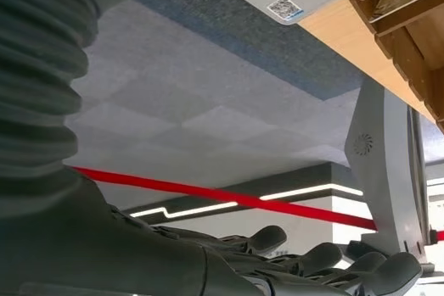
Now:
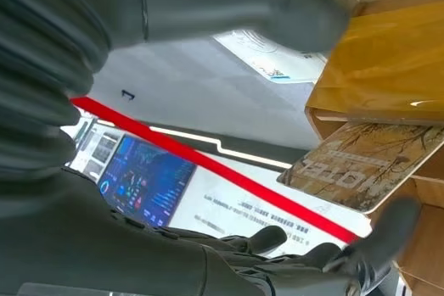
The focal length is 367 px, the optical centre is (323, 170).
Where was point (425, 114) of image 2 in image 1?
out of view
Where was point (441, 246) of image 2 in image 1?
out of view
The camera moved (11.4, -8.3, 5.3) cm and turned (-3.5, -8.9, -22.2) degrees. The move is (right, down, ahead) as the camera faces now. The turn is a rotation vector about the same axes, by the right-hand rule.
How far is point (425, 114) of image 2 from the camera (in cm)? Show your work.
Match in image 1: out of view, so can't triangulate
Depth by eye: about 14.0 cm
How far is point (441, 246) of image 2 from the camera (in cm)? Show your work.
Match in image 1: out of view, so can't triangulate
Depth by eye: about 24.7 cm
